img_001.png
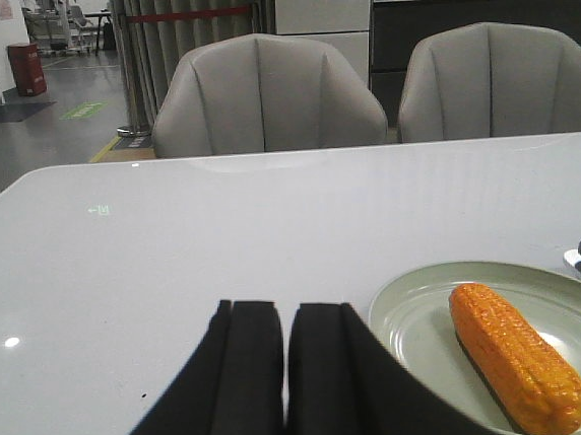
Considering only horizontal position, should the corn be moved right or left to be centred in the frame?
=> left
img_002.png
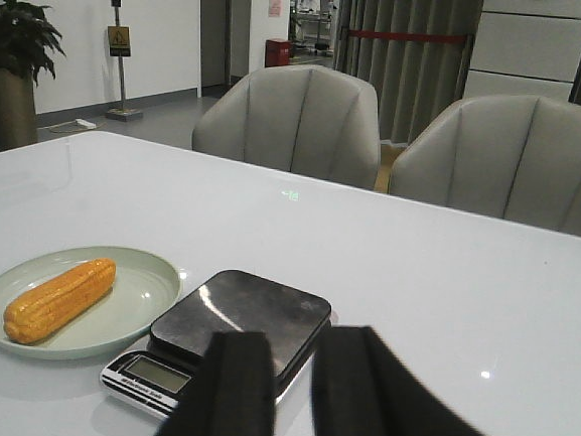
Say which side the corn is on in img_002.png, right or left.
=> left
